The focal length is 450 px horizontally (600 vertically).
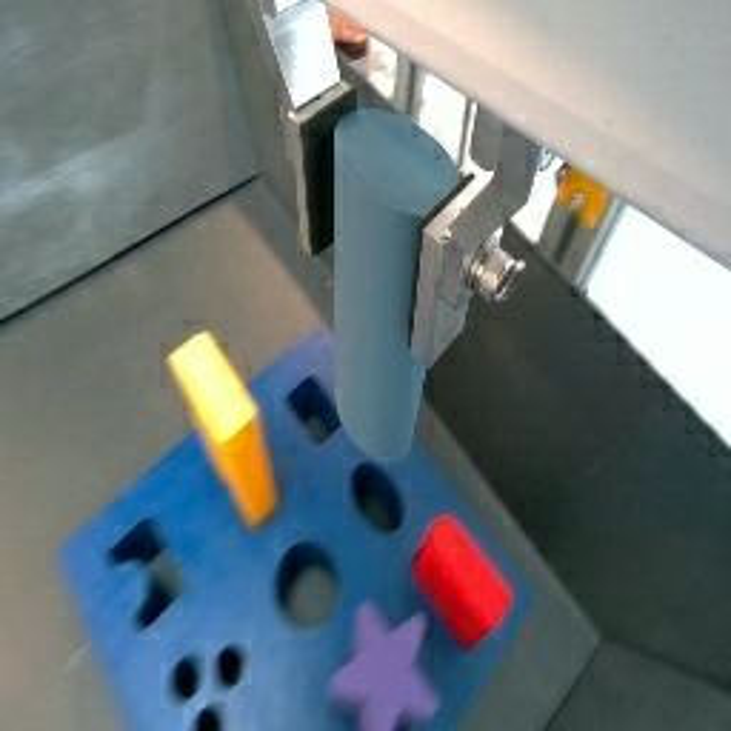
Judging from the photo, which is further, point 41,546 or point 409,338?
point 41,546

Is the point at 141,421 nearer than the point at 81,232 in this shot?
Yes

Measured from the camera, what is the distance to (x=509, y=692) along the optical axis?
1.036 ft

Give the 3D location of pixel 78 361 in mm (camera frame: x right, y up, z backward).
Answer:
(-263, 3, -417)

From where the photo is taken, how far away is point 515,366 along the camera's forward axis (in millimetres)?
334

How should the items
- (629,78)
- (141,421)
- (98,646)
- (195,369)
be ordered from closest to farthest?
(629,78) < (195,369) < (98,646) < (141,421)

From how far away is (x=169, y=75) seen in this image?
0.481 meters

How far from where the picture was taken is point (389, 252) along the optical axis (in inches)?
4.90

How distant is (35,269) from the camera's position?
435 millimetres

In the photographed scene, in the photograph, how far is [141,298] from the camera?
45.1 centimetres

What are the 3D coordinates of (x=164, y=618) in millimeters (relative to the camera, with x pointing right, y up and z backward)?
(-123, -121, -282)

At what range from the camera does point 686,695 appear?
27.8 centimetres

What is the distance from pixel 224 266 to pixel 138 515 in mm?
228

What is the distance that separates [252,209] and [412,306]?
417mm

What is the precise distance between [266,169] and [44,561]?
1.179ft

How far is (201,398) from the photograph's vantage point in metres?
0.235

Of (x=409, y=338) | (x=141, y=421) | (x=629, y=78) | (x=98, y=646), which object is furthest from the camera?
(x=141, y=421)

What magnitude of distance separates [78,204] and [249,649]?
37.7 centimetres

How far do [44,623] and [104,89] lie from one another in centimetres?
37.9

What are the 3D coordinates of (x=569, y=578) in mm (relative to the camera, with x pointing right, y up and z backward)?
(164, -123, -341)

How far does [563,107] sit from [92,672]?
1.243 feet

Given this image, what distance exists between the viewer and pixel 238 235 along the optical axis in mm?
493
